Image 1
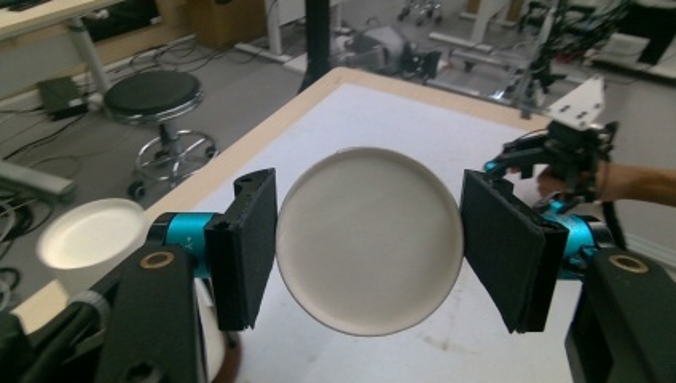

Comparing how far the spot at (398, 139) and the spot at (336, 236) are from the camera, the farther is the spot at (398, 139).
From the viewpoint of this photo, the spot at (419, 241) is 10.0 cm away.
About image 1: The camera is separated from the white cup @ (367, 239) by 10.0 cm.
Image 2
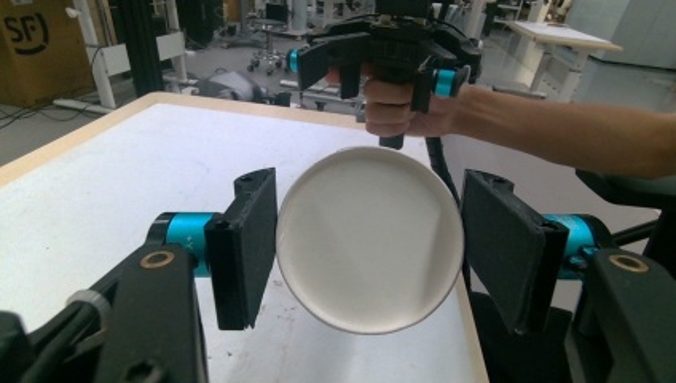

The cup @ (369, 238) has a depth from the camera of 9.6 cm.
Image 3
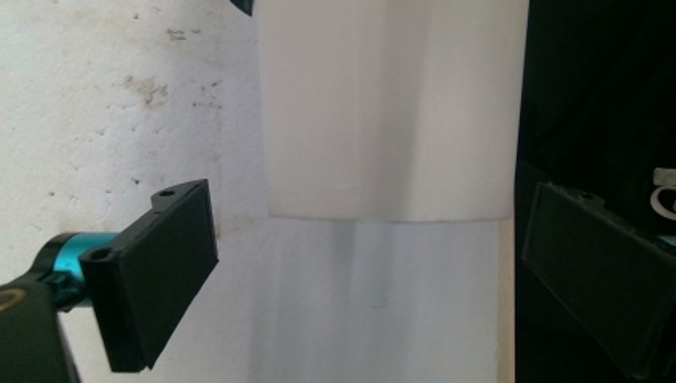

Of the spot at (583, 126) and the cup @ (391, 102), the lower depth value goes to the cup @ (391, 102).
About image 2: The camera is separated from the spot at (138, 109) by 65.4 cm.
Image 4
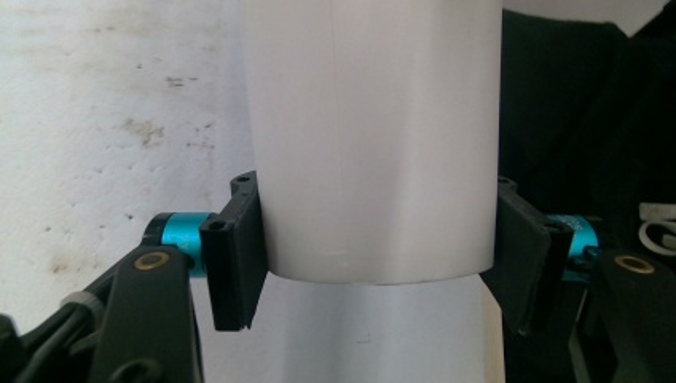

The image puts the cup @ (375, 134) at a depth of 7.2 cm.
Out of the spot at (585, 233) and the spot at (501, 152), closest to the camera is the spot at (585, 233).
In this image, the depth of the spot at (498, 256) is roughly 8.7 cm.
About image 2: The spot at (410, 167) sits 9.9 cm from the camera.
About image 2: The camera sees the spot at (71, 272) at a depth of 29.8 cm.
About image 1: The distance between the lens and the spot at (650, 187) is 44.9 cm.
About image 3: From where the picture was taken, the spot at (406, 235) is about 17.3 cm away.
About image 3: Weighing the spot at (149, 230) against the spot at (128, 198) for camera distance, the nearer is the spot at (149, 230).
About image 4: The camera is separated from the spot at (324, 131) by 7.3 cm.
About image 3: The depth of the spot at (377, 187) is 8.5 cm.
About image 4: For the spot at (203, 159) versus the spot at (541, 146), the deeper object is the spot at (541, 146).
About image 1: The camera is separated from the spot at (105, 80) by 164.0 cm.
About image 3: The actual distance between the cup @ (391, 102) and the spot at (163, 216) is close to 5.8 cm.
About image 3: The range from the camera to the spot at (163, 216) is 7.6 cm.
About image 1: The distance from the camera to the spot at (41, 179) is 136.8 cm.
